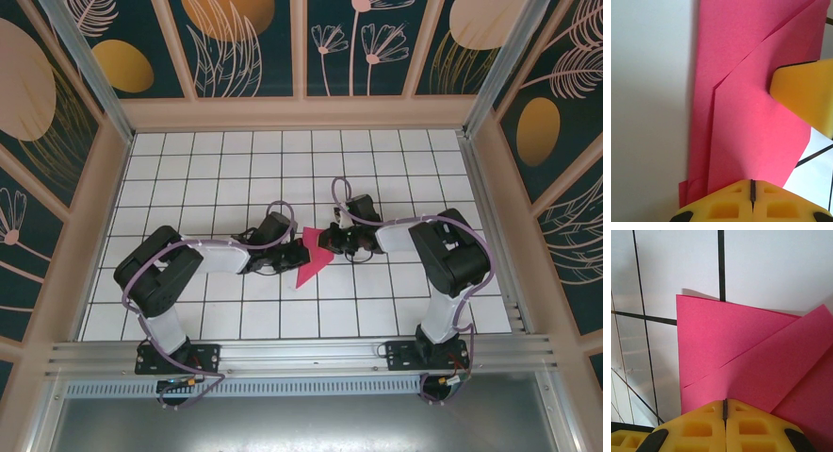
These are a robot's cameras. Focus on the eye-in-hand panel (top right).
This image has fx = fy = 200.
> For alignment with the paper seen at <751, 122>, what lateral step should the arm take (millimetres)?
1 mm to the left
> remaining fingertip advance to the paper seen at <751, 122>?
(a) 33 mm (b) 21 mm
(b) 21 mm
